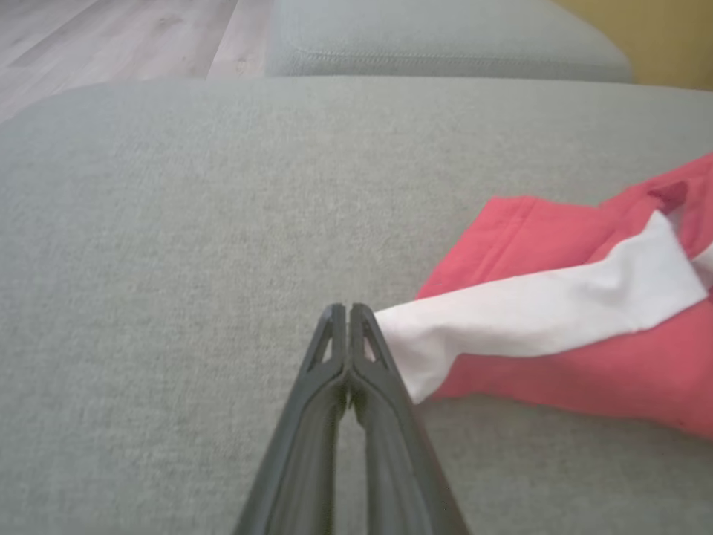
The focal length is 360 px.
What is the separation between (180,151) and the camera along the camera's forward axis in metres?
0.227

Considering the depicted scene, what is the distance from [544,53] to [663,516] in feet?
1.897

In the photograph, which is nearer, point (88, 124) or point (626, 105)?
point (88, 124)

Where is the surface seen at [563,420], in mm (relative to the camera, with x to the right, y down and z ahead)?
(74, 55, 128)

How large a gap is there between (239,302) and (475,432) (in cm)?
10.3

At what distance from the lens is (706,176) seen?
136mm

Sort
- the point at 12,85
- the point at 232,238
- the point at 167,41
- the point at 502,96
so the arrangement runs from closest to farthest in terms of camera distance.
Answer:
the point at 232,238 → the point at 502,96 → the point at 12,85 → the point at 167,41

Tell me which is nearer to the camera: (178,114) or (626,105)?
(178,114)

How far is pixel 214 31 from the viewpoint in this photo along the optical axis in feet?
4.995

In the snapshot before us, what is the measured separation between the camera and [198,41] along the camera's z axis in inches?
56.30

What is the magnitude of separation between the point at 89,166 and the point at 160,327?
0.141 meters

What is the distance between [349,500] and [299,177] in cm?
16.1

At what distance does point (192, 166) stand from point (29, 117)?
0.180 meters

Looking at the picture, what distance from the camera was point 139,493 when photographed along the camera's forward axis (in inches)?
4.19

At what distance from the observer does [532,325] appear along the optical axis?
4.27 inches

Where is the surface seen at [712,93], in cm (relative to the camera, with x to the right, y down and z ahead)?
(36.1, -17.7, 36.4)

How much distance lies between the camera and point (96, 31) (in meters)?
1.473

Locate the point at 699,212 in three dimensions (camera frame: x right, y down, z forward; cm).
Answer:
(12.4, -2.0, 13.1)

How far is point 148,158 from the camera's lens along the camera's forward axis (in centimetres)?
22.2

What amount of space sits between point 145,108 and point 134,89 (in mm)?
50

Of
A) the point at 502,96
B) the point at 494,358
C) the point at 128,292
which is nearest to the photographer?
the point at 494,358

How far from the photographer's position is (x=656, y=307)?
0.383ft

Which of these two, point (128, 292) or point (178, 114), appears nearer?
point (128, 292)
